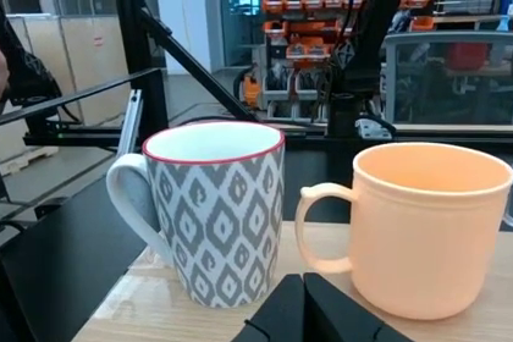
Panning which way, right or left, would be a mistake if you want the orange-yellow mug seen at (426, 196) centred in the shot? left
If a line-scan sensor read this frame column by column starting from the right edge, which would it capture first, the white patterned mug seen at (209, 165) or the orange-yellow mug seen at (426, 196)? the orange-yellow mug
